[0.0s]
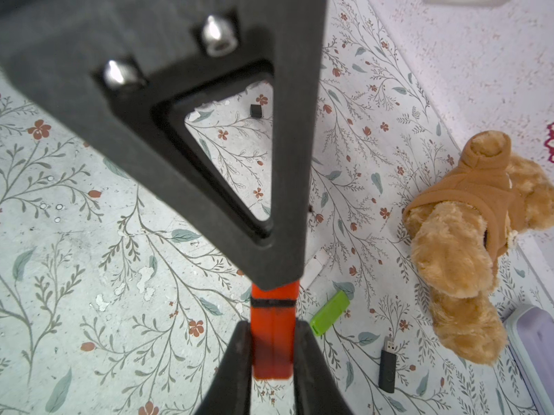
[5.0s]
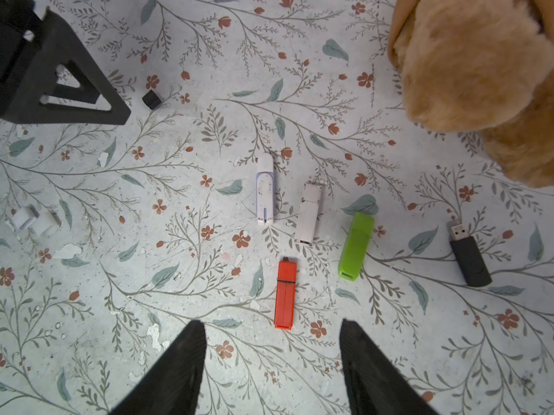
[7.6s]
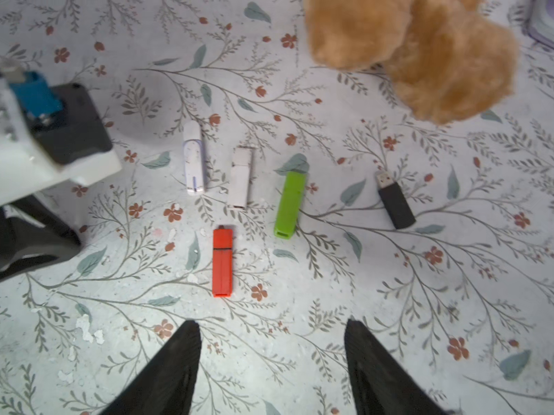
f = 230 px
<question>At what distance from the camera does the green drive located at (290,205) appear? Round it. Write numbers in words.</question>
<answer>twenty-one centimetres</answer>
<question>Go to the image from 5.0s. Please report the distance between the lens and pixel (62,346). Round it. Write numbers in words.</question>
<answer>twenty-three centimetres</answer>
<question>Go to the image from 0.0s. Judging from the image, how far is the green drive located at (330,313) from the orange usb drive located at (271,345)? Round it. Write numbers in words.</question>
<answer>twenty-one centimetres</answer>
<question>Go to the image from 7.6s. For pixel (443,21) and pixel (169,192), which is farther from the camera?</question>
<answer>pixel (169,192)</answer>
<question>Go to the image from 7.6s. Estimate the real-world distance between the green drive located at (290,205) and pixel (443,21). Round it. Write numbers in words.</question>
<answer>sixteen centimetres</answer>
